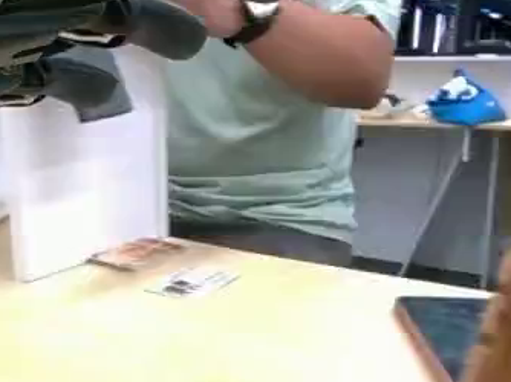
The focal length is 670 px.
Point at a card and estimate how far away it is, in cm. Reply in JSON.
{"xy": [199, 280], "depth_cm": 57.6}
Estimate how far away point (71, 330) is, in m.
0.463
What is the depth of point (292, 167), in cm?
89.3
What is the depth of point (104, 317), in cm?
49.1
